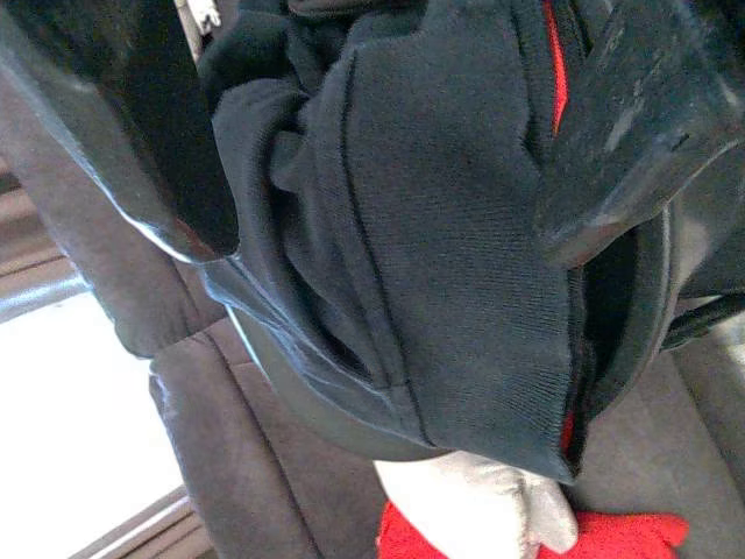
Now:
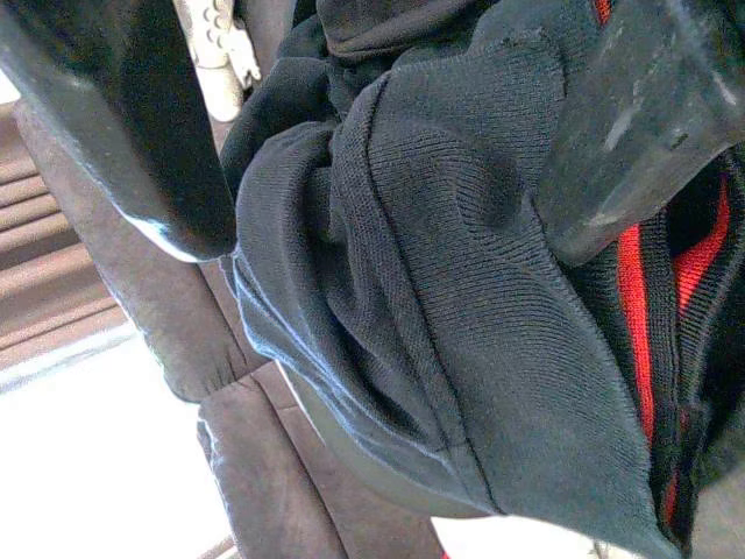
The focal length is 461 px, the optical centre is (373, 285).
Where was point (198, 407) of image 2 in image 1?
[150, 361]
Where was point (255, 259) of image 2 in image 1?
hidden
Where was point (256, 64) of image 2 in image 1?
[216, 9]
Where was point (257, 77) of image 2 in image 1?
[217, 23]
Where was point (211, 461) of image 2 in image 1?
[164, 414]
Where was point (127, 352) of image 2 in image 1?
[77, 305]
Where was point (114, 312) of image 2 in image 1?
[61, 263]
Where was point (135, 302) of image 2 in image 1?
[84, 253]
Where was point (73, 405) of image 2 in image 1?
[17, 358]
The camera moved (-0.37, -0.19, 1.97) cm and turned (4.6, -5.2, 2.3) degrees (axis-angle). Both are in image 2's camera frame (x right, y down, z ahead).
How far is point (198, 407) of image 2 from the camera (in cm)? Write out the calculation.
In image 1: (150, 361)
Lens distortion: small
With the camera's turn undone = (150, 361) rotated by (-4.6, 5.2, -2.3) degrees = (200, 404)
Shift in y = 404 − 407 = -3 px, too small to triangulate
Estimated depth ≈ 94.1 cm
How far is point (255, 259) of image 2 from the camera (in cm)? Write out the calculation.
In image 1: hidden, so can't triangulate
Estimated depth ≈ 14.5 cm
